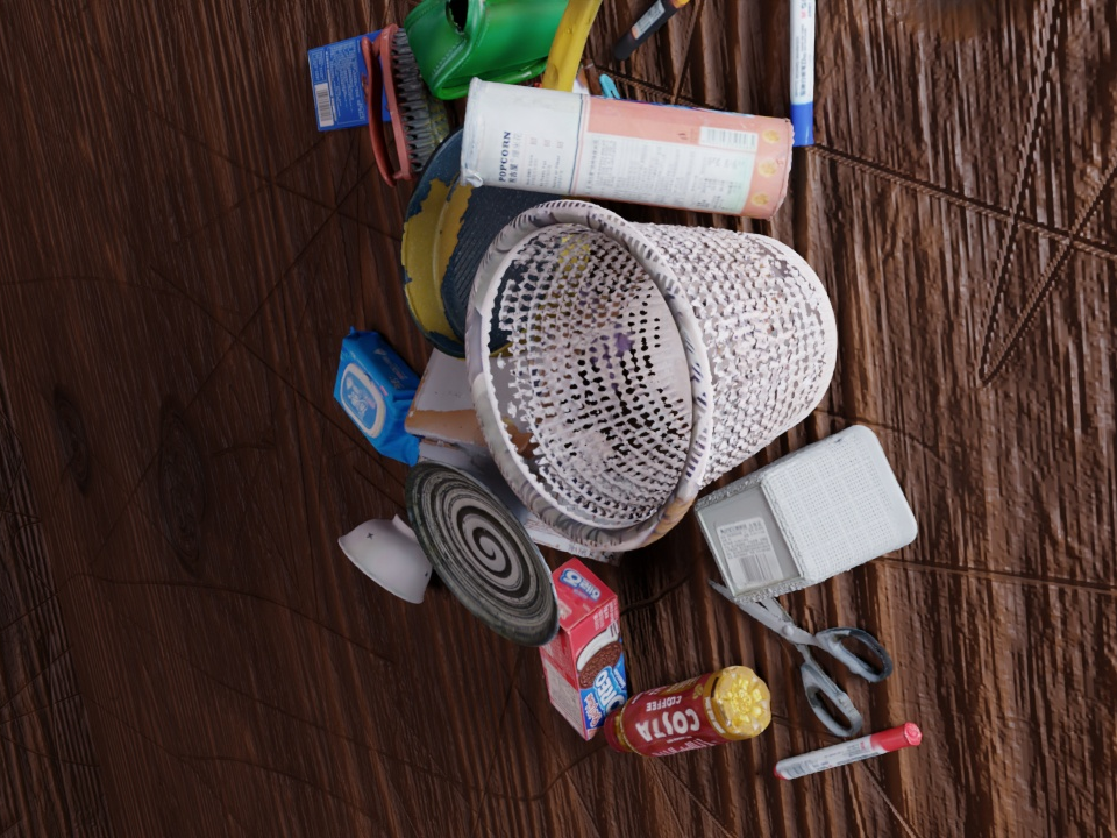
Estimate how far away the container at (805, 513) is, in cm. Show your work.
Opposite edges: (714, 559), (895, 478)
Real size ≈ 13.7 cm
Size in the image = √((895 − 714)² + (559 − 478)²) = 198 px
Focal length ≈ 1070 px
Distance = focal length × real size ÷ size in the image = 1070 × 13.7 ÷ 198 = 74.0 cm
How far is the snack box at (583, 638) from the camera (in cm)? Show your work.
Opposite edges: (571, 558), (590, 738)
Real size ≈ 16.1 cm
Size in the image = √((590 − 571)² + (738 − 558)²) = 181 px
Distance = focal length × real size ÷ size in the image = 1070 × 16.1 ÷ 181 = 95.2 cm
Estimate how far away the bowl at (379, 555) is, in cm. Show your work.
Opposite edges: (352, 530), (423, 601)
Real size ≈ 11.3 cm
Size in the image = √((423 − 352)² + (601 − 530)²) = 100 px
Distance = focal length × real size ÷ size in the image = 1070 × 11.3 ÷ 100 = 120.9 cm
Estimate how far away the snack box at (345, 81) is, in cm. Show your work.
Opposite edges: (343, 39), (342, 128)
Real size ≈ 9.1 cm
Size in the image = √((343 − 342)² + (128 − 39)²) = 89 px
Distance = focal length × real size ÷ size in the image = 1070 × 9.1 ÷ 89 = 109.4 cm
